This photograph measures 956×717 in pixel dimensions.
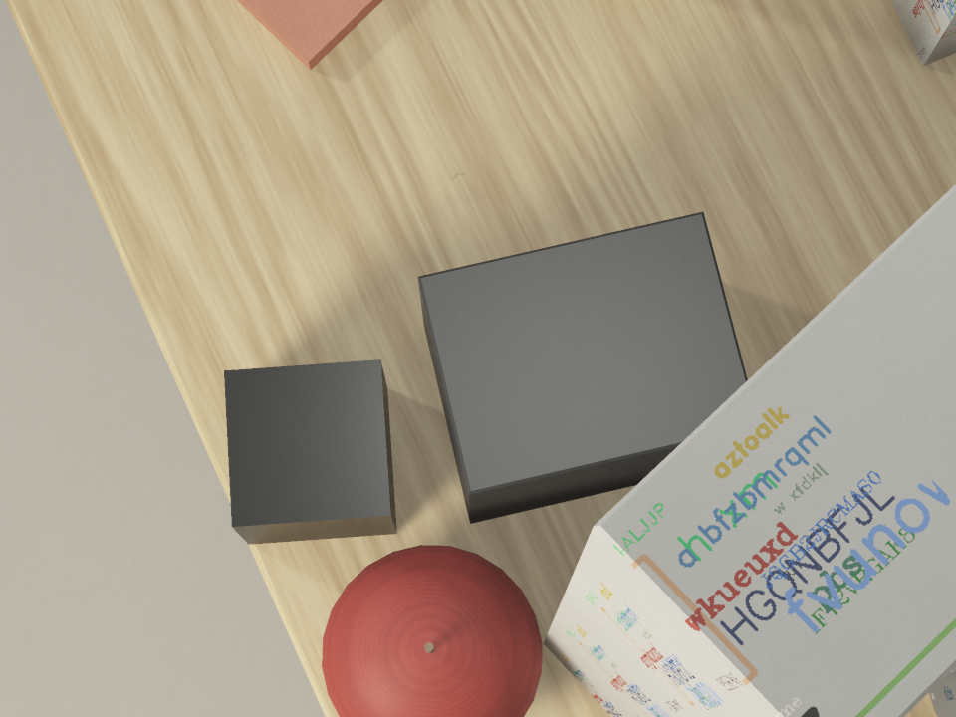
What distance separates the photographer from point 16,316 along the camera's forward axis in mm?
1366

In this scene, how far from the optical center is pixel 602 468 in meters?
0.608

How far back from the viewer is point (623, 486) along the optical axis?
25.97 inches

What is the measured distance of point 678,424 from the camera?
59.9 centimetres

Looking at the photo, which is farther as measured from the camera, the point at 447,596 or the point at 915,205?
the point at 915,205

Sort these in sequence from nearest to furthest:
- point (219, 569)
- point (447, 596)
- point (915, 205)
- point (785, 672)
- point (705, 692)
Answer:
point (785, 672) < point (705, 692) < point (447, 596) < point (915, 205) < point (219, 569)

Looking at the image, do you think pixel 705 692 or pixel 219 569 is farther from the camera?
pixel 219 569

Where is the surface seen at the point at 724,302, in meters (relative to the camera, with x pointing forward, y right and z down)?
(0.606, 0.069, -0.016)

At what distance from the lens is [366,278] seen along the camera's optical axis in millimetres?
678

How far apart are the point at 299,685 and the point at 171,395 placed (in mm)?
198

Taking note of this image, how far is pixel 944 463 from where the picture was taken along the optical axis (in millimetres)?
360

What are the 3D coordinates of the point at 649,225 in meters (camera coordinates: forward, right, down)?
(0.610, 0.048, -0.037)

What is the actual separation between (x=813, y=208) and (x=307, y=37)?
16.9 centimetres

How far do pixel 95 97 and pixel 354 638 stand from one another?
0.664 ft

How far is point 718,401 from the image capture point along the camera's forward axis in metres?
0.600

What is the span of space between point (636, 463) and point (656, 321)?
0.042 m

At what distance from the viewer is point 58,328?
4.477ft

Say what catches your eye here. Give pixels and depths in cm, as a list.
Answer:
- cube [310,452]: 62.1 cm
